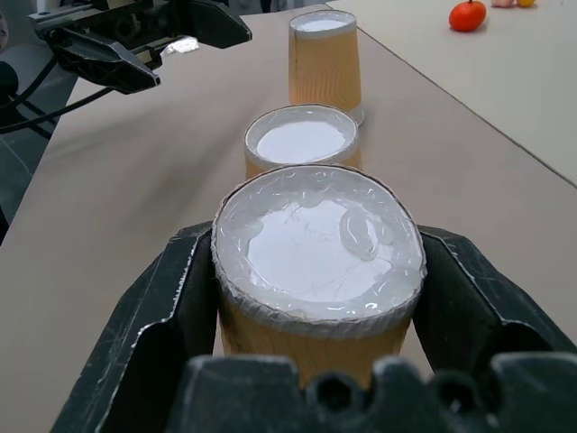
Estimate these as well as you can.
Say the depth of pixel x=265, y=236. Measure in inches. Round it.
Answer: Estimated at 4 in.
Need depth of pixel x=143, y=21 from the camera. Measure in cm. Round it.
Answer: Maybe 23 cm.
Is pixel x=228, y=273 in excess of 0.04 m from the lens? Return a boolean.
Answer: true
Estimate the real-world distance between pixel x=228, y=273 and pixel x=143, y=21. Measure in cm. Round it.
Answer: ~22 cm
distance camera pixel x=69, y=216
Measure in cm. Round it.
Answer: Depth: 27 cm.
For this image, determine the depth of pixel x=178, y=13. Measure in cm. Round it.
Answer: Around 23 cm.
